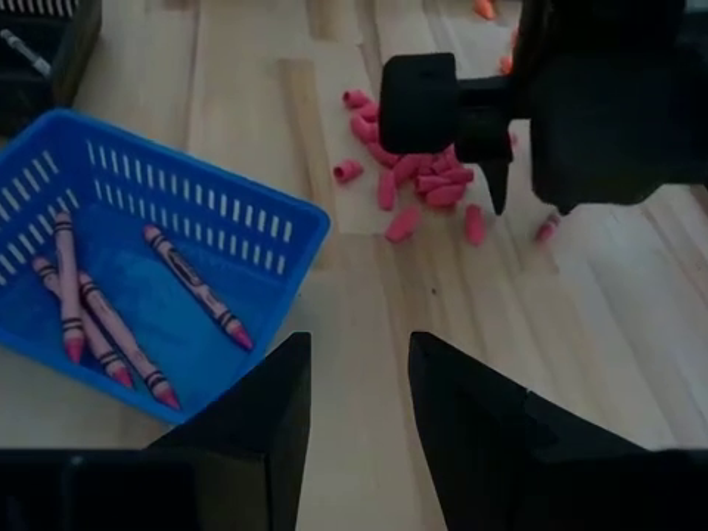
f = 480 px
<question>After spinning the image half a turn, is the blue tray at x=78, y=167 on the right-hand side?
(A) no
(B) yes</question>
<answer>B</answer>
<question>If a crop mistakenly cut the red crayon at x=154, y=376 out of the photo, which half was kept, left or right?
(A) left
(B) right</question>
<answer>B</answer>
